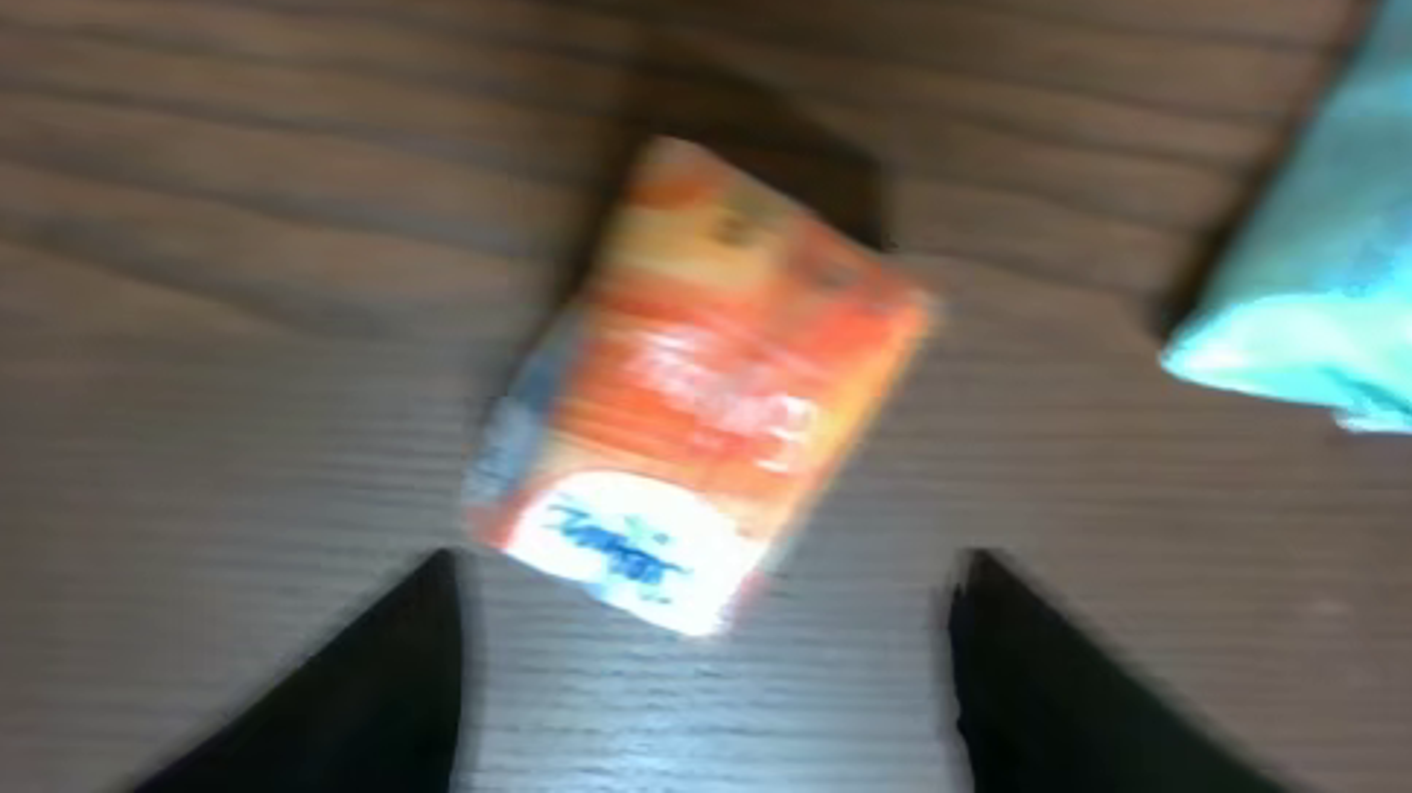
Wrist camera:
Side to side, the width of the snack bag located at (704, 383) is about 51 millimetres.
